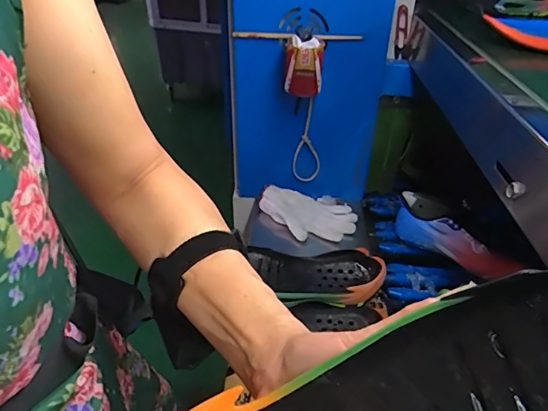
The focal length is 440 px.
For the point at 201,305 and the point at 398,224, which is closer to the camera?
the point at 201,305

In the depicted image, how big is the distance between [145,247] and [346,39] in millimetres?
612

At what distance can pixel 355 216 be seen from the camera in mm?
902

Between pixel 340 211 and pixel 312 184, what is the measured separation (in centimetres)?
8.6

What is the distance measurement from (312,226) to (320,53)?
32.1 cm

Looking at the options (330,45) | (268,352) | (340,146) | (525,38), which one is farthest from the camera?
(340,146)

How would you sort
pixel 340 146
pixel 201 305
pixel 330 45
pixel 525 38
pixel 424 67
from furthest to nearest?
pixel 340 146 → pixel 330 45 → pixel 424 67 → pixel 525 38 → pixel 201 305

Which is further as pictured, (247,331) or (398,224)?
(398,224)

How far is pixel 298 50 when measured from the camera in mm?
754

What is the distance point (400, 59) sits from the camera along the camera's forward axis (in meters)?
0.846

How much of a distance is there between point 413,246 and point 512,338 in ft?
2.455

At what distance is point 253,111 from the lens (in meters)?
0.931

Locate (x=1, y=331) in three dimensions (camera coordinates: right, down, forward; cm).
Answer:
(-11.3, 5.4, 19.3)

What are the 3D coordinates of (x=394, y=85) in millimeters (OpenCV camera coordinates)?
(234, -229, 842)

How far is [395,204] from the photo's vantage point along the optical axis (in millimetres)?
1002

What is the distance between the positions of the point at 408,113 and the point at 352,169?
0.531 ft

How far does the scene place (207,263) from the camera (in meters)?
0.310

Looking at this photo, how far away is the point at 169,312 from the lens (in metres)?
0.334

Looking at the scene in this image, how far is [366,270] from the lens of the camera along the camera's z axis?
0.673 metres

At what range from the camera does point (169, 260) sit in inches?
12.83

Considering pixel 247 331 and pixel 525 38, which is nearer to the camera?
pixel 247 331

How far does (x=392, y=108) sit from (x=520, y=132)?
528mm

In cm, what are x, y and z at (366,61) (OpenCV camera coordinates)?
(18.0, -27.2, 83.9)
